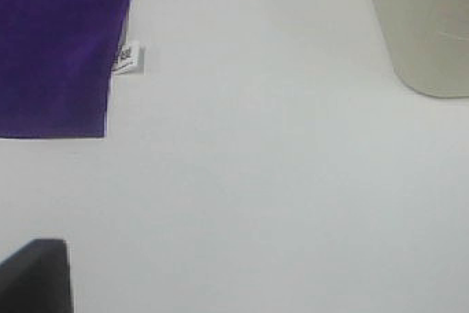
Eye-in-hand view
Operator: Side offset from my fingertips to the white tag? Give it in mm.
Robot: Left: 100 mm
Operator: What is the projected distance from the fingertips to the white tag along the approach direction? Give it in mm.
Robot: 360 mm
